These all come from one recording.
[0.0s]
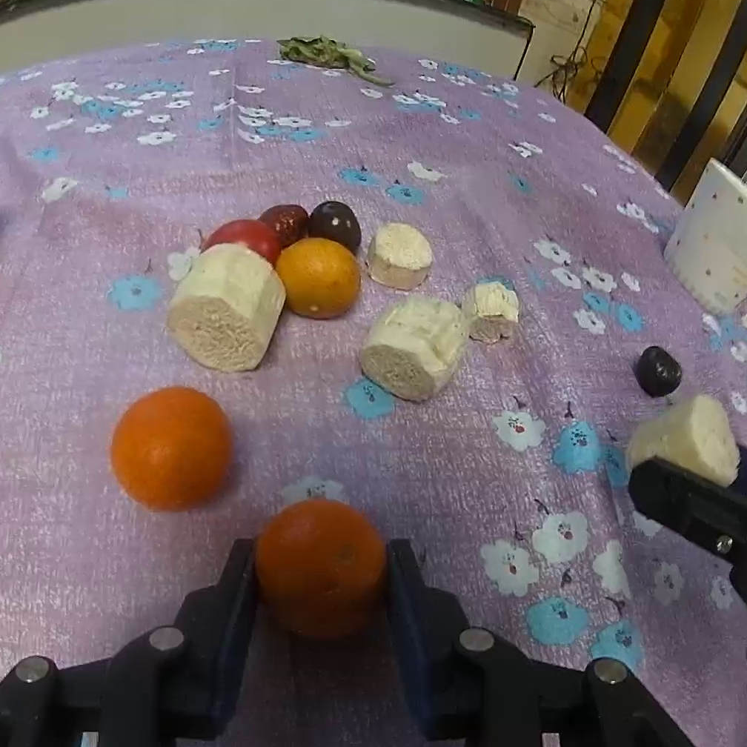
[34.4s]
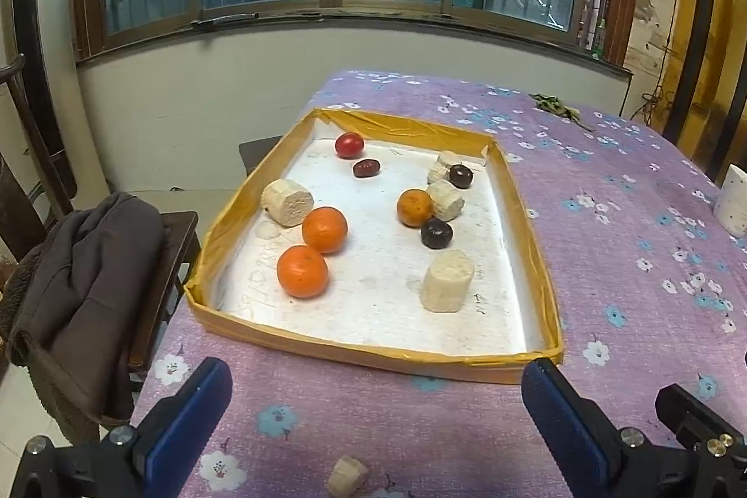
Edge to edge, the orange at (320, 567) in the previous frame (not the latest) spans 3.0 centimeters.
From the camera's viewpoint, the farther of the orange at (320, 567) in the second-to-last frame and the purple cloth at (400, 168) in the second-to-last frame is the purple cloth.
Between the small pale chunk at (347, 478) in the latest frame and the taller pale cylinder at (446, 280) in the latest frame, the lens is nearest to the small pale chunk.
